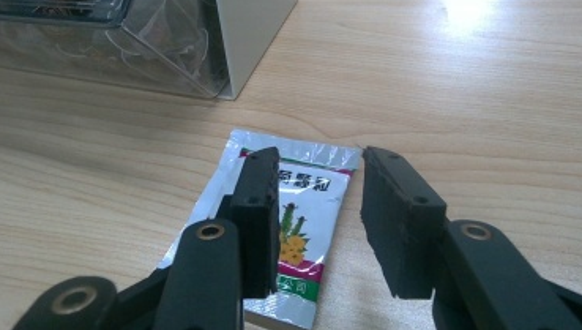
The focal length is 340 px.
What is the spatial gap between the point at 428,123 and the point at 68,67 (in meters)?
0.228

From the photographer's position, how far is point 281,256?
0.137m

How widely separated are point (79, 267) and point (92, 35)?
10.9 cm

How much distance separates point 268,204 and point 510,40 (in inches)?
8.60

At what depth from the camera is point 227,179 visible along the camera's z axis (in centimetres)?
17.4

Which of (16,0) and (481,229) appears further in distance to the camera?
(16,0)

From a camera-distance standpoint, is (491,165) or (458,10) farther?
(458,10)

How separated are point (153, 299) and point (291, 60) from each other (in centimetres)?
19.3

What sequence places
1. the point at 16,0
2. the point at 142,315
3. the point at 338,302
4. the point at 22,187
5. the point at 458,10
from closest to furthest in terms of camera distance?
the point at 142,315, the point at 338,302, the point at 16,0, the point at 22,187, the point at 458,10

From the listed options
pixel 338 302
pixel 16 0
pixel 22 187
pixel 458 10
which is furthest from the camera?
pixel 458 10

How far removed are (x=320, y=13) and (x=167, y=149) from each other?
157 mm

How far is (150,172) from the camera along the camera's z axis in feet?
0.610

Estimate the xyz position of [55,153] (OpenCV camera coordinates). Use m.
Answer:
(-0.141, -0.007, 0.205)

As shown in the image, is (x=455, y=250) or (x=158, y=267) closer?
(x=455, y=250)

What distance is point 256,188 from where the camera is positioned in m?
0.081

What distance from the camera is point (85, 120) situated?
220 millimetres

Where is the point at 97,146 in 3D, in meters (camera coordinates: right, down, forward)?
(-0.116, -0.011, 0.204)

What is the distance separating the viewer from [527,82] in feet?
0.627

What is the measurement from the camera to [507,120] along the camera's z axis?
0.177m

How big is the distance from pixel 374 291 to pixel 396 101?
10.8cm

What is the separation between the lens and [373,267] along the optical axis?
142mm

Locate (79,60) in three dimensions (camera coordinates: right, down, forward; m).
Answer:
(-0.127, -0.063, 0.204)

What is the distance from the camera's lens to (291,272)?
0.436 ft
